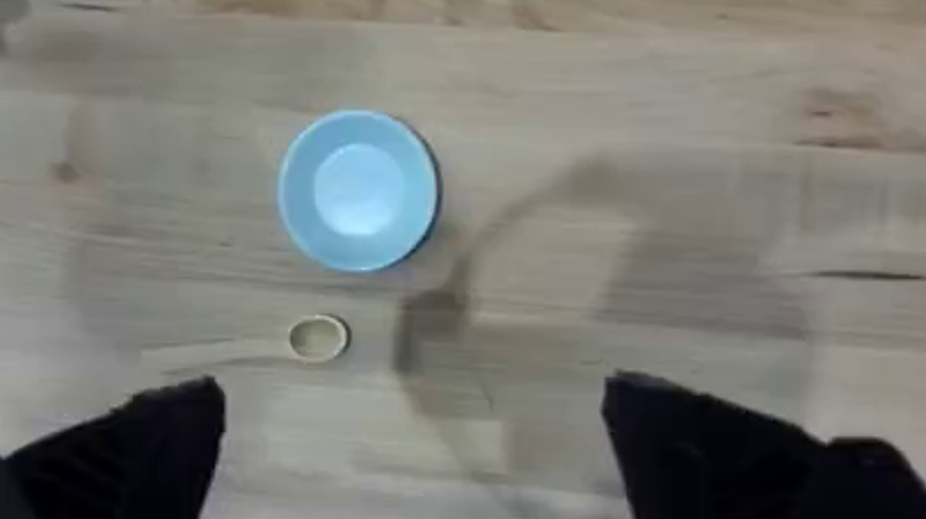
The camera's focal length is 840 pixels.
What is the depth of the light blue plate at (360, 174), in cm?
40.4
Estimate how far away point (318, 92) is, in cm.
41.7
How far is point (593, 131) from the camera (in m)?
0.403
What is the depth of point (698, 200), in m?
0.401
